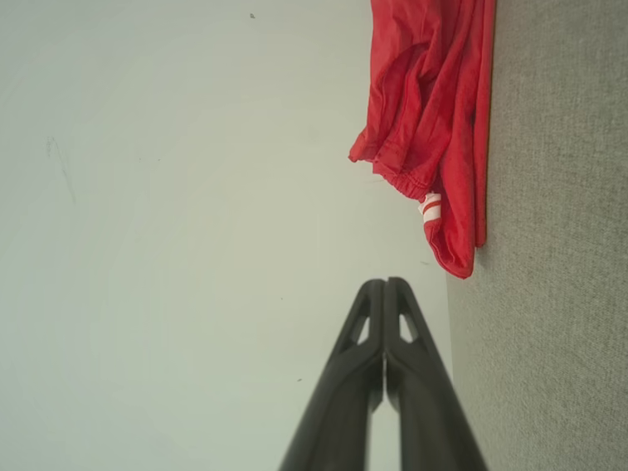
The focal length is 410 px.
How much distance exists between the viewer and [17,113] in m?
0.545

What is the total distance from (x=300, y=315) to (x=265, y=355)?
3.58 inches

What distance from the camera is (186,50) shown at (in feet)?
1.666

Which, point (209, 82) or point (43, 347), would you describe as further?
point (43, 347)

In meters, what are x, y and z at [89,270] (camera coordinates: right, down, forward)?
(-0.298, 0.048, 0.622)

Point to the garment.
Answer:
[433, 100]

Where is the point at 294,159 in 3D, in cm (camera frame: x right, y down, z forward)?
(-2.3, -9.8, 55.2)

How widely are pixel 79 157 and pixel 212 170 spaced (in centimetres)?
15.6

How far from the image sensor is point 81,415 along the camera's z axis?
0.712 metres

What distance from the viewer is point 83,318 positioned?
651 mm

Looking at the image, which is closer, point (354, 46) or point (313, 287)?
point (354, 46)

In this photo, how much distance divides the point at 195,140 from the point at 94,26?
0.503 feet

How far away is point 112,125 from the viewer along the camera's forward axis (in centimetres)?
54.6

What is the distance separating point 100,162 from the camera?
0.565 meters

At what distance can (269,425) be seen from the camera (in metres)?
0.727

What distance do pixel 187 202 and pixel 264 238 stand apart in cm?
10.6

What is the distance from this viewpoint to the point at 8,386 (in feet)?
2.263

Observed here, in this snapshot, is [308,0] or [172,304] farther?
[172,304]
